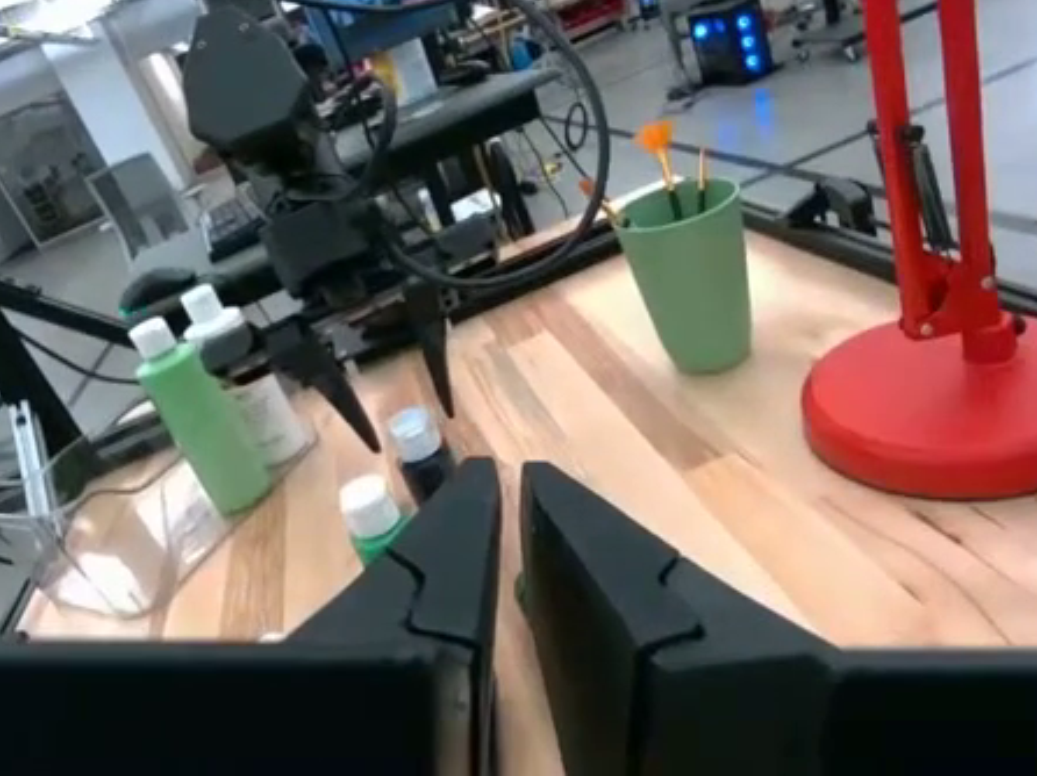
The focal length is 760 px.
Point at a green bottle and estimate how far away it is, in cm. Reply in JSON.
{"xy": [198, 414], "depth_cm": 58.4}
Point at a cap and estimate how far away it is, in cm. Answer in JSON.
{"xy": [370, 509], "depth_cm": 37.9}
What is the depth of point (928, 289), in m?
0.38
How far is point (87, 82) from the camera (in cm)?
473.6
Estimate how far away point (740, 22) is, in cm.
440.0
